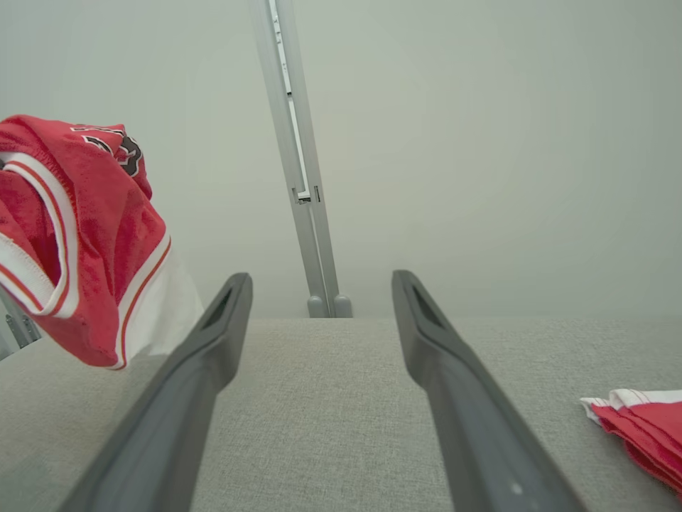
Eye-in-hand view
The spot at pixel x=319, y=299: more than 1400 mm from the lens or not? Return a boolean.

False

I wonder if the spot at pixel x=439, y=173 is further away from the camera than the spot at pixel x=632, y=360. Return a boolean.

True

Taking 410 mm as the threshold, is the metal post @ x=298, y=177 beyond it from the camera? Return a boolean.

True

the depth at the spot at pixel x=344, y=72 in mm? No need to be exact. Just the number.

650

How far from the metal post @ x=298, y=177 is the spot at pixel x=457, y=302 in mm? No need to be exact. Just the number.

436

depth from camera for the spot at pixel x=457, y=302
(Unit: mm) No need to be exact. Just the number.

778

